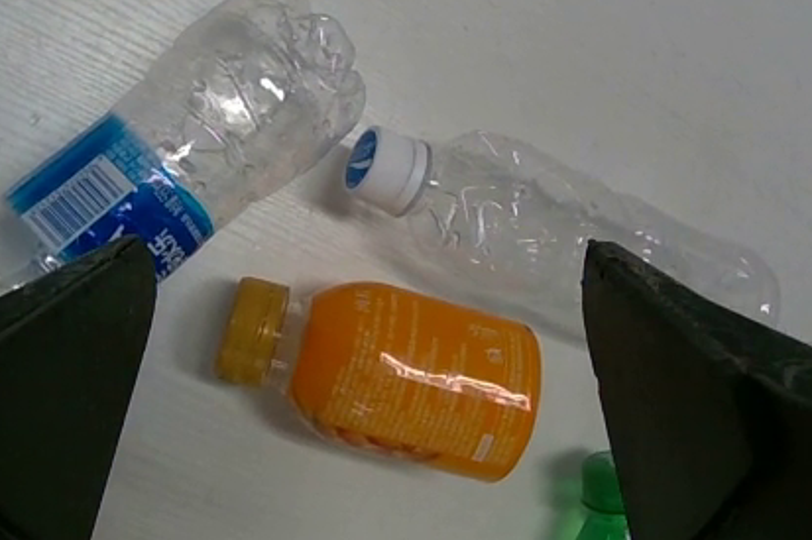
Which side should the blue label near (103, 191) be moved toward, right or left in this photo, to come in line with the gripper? right
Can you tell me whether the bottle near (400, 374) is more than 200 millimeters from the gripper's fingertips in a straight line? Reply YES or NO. NO
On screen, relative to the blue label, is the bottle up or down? down
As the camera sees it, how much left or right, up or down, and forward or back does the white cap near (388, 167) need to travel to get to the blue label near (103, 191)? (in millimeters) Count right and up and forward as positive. [-87, -7, -56]
